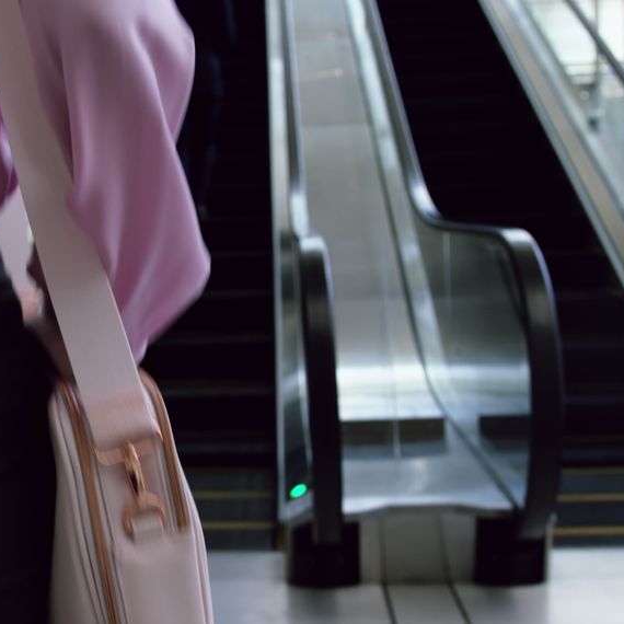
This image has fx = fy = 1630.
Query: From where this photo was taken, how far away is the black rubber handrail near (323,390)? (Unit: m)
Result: ~4.30 metres
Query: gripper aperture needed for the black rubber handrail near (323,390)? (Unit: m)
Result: ~0.08 metres
